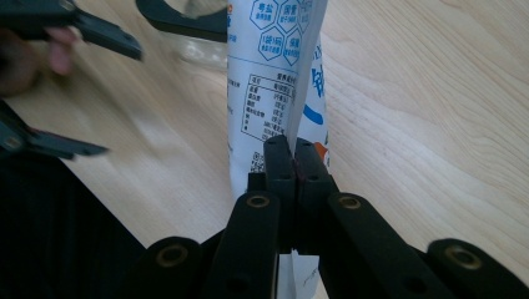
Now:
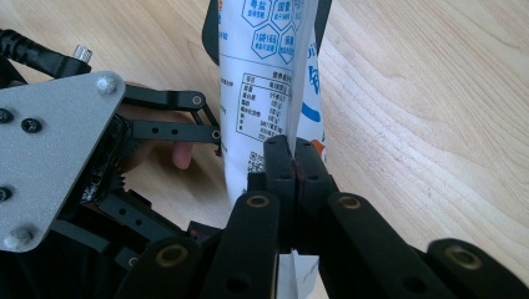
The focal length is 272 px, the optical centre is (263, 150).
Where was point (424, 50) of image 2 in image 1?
[371, 13]
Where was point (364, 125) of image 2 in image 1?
hidden
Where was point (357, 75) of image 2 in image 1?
hidden
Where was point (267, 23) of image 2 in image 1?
moved
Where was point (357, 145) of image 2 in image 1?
hidden
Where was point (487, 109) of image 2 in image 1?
[434, 67]
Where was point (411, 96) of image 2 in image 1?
[361, 59]
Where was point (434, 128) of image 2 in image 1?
[386, 89]
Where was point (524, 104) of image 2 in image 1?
[468, 60]
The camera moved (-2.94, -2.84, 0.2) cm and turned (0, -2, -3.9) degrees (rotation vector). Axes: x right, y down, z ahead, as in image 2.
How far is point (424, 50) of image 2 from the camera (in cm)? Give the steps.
Match in image 1: (371, 13)
Lens distortion: small
Without the rotation = (371, 13) rotated by (0, 2, 3.9) degrees = (391, 19)
Parallax in x = 391 - 424 = -33 px
Pixels from centre = 391 - 263 = 128 px
Depth = (focal length * move right - pixels from centre * move ahead) / parallax = (272 * (-2.94) - 128 * 0.2) / (-33) = (-799.68 - 25.6) / (-33) = -825.28 / (-33) = 25.0 cm
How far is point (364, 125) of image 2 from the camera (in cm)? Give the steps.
Match in image 1: hidden, so can't triangulate
Depth by eye ~ 24.3 cm
